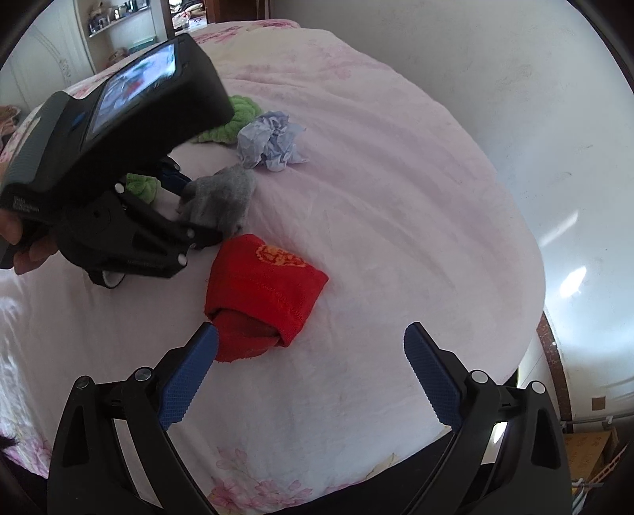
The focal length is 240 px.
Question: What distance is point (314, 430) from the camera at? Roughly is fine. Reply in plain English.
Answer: It's about 135mm away.

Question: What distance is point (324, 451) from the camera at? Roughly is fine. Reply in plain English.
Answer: It's about 129mm away.

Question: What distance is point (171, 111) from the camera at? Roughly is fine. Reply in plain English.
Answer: It's about 63mm away.

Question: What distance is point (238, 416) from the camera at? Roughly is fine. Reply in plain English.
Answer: It's about 134mm away.

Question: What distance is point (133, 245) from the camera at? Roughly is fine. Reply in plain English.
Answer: It's about 100mm away.

